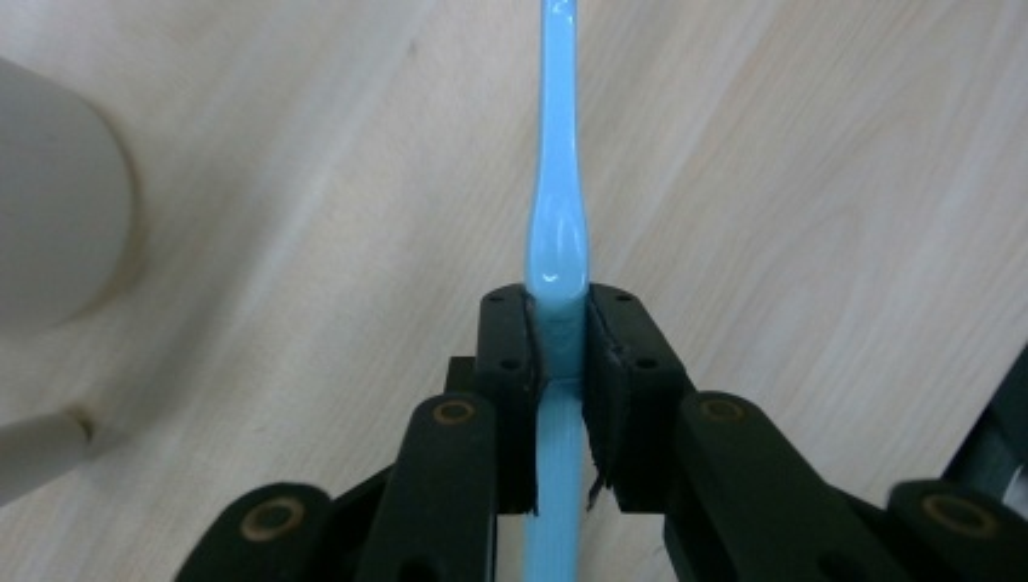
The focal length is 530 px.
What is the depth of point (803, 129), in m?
0.144
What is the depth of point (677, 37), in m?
0.142
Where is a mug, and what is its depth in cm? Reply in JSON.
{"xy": [47, 229], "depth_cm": 11.1}
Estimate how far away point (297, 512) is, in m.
0.056
